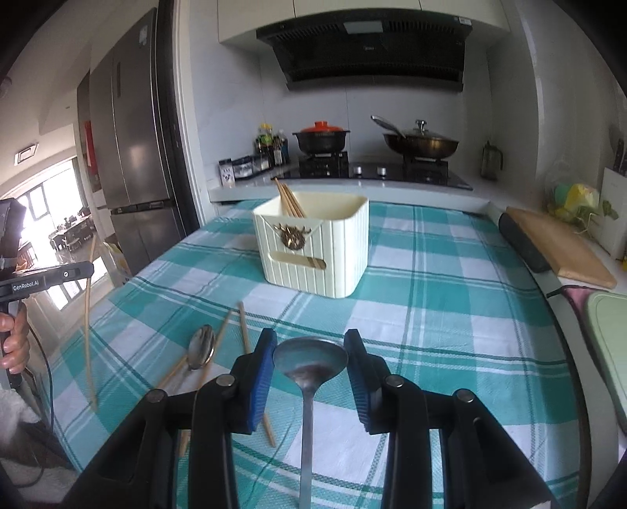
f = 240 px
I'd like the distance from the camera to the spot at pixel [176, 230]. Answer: 990mm
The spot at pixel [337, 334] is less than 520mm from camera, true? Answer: yes
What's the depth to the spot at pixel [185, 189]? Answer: 841mm
